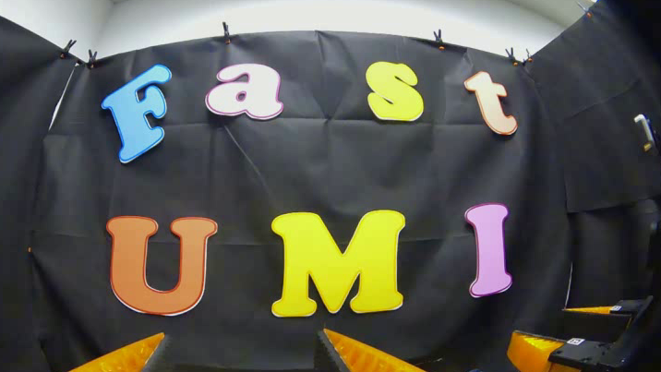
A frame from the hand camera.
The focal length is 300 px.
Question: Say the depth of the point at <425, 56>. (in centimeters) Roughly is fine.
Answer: ~99 cm

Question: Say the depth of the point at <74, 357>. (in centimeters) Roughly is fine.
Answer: ~43 cm

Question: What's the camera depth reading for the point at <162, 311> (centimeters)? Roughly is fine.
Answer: ~56 cm

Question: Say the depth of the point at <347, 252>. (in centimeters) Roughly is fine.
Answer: ~71 cm

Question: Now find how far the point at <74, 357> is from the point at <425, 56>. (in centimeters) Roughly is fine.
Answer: ~163 cm

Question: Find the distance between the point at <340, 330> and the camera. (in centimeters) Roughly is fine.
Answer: ~65 cm

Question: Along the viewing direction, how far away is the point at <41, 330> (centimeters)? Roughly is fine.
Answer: ~40 cm

